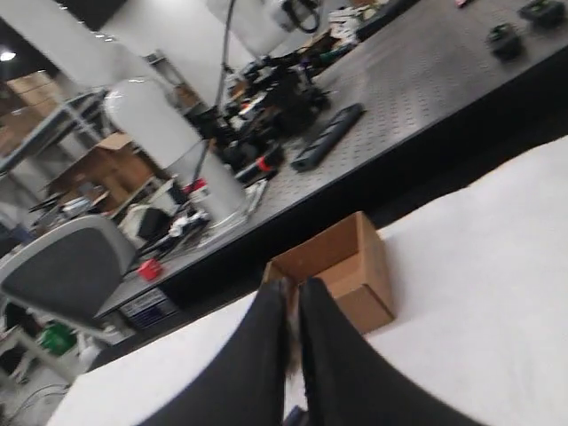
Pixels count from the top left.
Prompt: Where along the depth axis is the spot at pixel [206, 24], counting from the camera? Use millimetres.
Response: 3818

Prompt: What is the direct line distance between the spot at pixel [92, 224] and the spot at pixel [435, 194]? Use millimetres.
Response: 921

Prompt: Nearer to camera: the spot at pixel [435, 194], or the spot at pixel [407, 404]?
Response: spot at pixel [407, 404]

